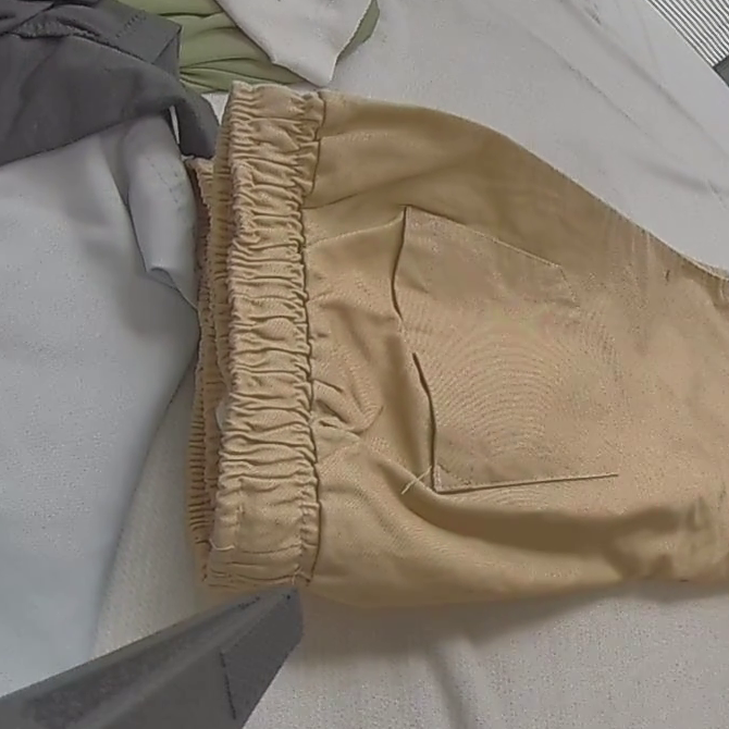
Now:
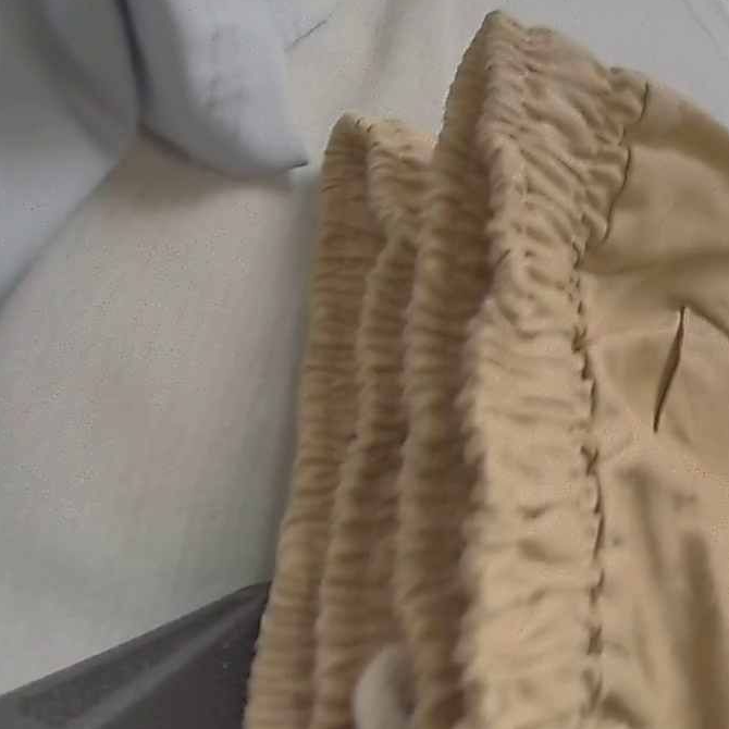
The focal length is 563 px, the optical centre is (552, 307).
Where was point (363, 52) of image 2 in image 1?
hidden
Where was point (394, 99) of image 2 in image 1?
hidden
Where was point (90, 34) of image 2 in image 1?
[194, 274]
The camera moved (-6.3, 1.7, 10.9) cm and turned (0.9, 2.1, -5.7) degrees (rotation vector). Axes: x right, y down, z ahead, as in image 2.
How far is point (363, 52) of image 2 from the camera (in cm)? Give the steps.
Same point in image 1: hidden, so can't triangulate
Depth by eye ~ 12.9 cm
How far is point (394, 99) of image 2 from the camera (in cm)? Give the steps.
Same point in image 1: hidden, so can't triangulate
Depth by eye ~ 13.2 cm
